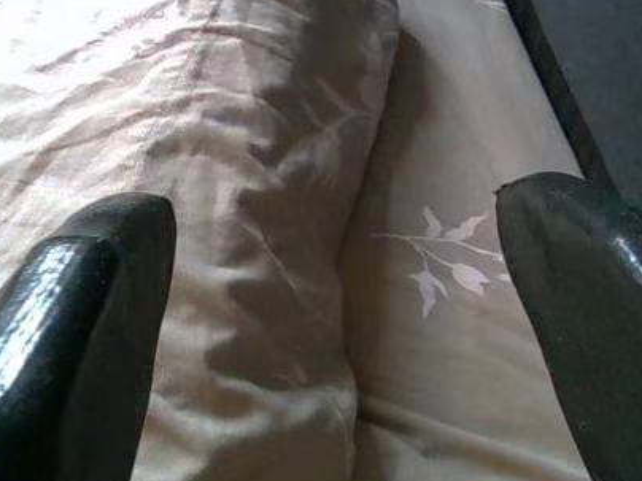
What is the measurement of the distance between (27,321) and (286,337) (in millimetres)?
222

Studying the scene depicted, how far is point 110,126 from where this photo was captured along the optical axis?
0.299 m

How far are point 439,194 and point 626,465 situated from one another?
352 millimetres

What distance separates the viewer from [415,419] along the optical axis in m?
0.335

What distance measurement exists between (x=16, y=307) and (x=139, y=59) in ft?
0.929

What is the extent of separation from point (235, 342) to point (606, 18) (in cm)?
27.4

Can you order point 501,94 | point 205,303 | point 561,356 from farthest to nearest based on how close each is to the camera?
point 501,94, point 205,303, point 561,356

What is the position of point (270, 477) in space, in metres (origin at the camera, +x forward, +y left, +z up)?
(0.252, 0.019, -0.089)

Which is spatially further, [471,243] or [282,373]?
[471,243]

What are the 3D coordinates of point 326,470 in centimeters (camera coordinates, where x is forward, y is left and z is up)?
(27.7, -0.2, -9.6)

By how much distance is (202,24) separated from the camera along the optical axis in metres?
0.330

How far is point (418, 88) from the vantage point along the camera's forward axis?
0.469 metres

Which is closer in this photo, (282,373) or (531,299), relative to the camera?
(531,299)

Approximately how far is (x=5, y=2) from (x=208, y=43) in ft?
0.499

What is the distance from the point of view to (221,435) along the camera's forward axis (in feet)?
0.789

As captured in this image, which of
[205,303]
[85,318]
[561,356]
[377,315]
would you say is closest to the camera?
[85,318]

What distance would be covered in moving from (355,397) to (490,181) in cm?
18.5

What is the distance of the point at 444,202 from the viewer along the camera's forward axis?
0.412 metres

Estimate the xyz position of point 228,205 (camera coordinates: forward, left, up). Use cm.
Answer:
(28.0, 4.1, 1.6)

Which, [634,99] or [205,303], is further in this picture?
[634,99]

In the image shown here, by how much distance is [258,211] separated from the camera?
29.0cm

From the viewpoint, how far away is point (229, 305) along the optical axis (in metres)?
0.262

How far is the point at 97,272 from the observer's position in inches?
2.77
